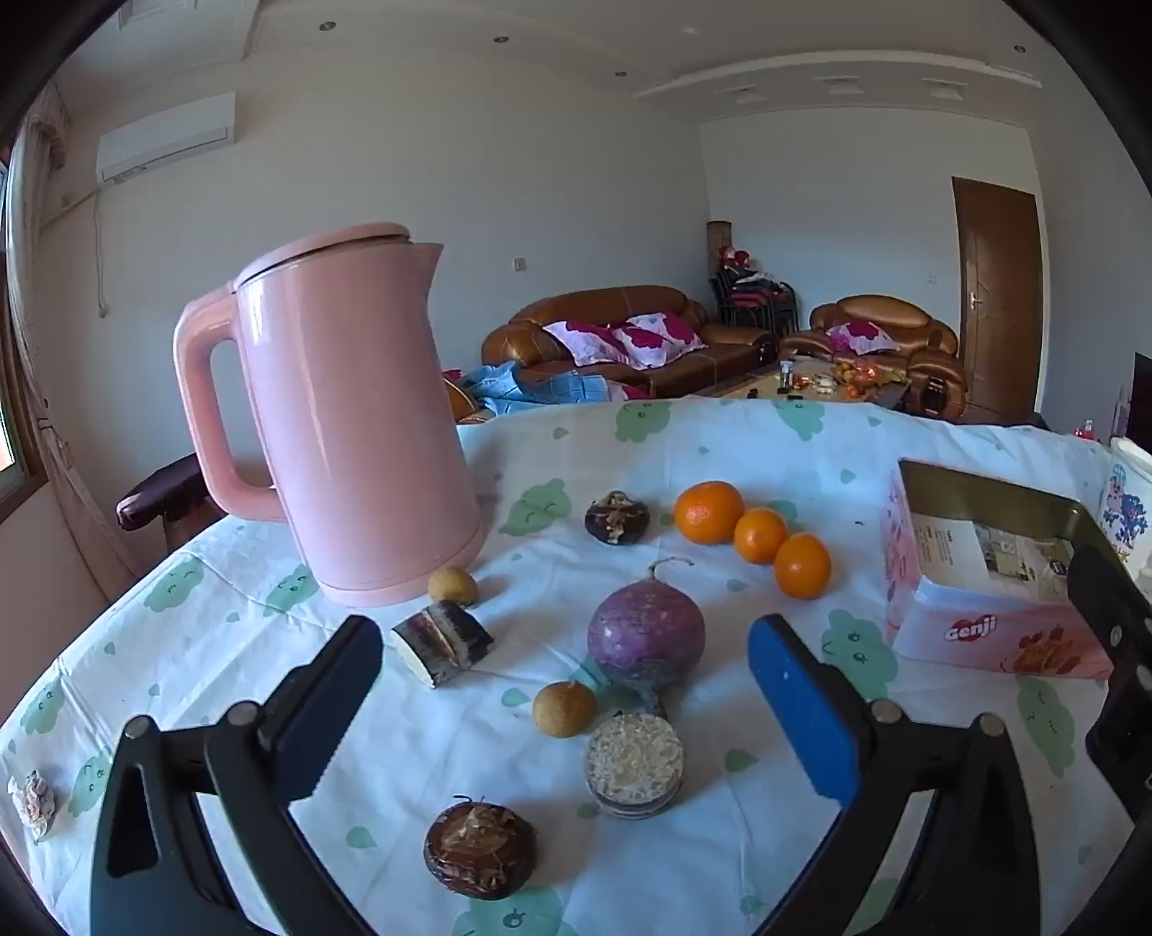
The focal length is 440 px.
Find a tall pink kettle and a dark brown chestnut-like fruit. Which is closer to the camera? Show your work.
Tall pink kettle: at (325, 320), depth ≈ 19.9 cm
Dark brown chestnut-like fruit: at (618, 521), depth ≈ 28.4 cm
Depths: 19.9 < 28.4
Closer: tall pink kettle
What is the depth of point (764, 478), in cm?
31.3
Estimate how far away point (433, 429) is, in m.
0.266
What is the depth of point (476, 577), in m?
0.282
